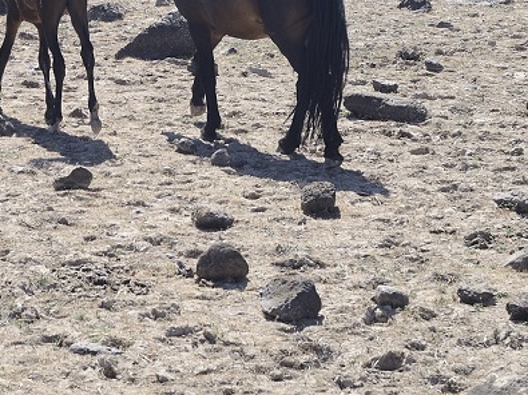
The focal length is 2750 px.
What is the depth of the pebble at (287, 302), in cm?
1390.6
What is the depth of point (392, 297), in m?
14.145
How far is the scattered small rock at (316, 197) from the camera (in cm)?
1740.6
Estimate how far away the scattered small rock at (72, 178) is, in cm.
1870.3
